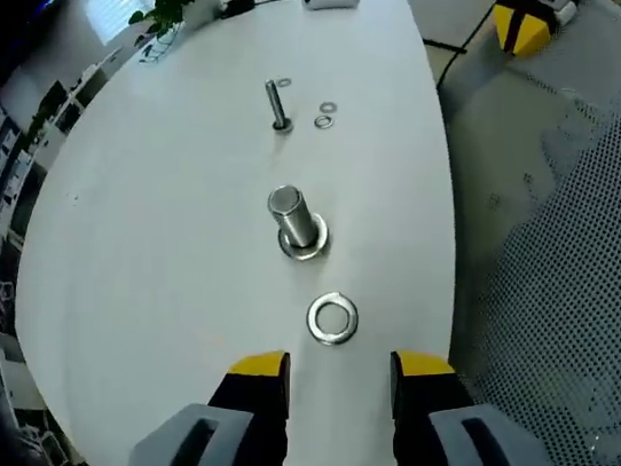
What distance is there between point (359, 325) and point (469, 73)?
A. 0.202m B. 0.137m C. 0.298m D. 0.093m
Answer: C.
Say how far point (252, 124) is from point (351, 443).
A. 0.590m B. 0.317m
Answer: B.
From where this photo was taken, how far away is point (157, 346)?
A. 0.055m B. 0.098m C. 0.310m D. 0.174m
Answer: D.
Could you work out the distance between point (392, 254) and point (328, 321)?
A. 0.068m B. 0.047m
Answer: A.
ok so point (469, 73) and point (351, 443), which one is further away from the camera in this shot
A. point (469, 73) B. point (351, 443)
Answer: A.
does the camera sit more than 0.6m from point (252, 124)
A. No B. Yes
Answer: A.
